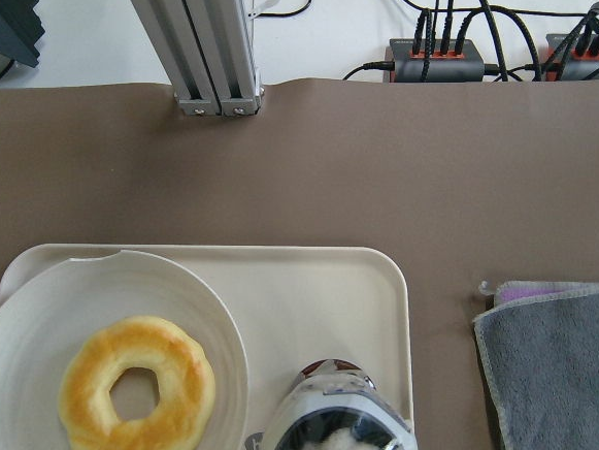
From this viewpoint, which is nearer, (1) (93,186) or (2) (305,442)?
(2) (305,442)

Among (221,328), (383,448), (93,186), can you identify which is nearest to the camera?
(383,448)

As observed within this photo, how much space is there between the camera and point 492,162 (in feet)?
1.283

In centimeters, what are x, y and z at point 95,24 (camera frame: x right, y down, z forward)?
(-23.9, -23.5, 55.4)

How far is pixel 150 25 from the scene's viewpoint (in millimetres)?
299

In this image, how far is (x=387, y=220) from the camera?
380mm

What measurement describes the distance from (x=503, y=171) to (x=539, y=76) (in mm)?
140

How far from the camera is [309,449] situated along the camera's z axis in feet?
0.664

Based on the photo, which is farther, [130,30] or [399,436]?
[130,30]

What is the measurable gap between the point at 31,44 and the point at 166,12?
319mm

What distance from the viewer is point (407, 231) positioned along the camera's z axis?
37.7 centimetres

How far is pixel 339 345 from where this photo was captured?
354 mm

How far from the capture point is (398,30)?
544 millimetres

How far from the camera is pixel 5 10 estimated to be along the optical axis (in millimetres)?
474

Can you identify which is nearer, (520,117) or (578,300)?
(578,300)

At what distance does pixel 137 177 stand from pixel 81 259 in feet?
0.267

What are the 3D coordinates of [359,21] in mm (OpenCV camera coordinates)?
(69, -236, 548)

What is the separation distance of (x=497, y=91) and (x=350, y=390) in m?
0.301

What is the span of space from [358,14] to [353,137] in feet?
0.756

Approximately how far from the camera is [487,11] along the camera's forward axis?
0.403 m

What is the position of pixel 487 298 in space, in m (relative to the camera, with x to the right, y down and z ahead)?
(0.143, 0.056, 0.364)

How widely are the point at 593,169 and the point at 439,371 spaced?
20.8 centimetres

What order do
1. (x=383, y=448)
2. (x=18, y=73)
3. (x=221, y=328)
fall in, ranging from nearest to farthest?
(x=383, y=448), (x=221, y=328), (x=18, y=73)
